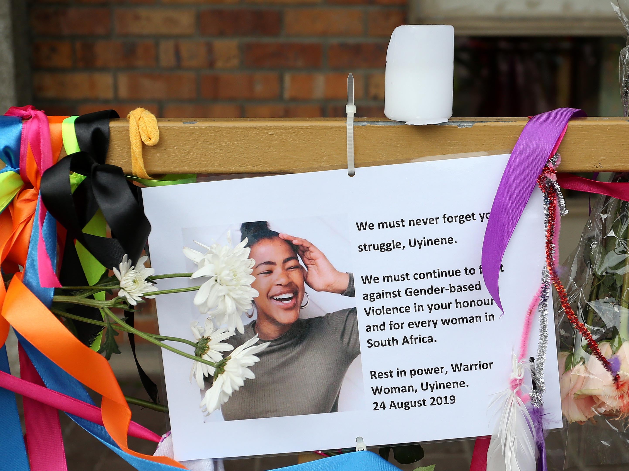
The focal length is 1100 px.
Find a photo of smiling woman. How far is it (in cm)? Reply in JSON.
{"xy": [289, 336], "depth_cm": 82.1}
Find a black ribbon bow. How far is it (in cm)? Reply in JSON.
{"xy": [85, 207], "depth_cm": 75.8}
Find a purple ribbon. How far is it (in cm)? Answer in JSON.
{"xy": [519, 188], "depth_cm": 80.2}
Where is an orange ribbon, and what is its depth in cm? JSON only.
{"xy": [10, 248], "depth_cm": 76.4}
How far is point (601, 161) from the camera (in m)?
0.812
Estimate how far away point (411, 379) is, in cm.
82.6
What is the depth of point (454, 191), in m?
0.808
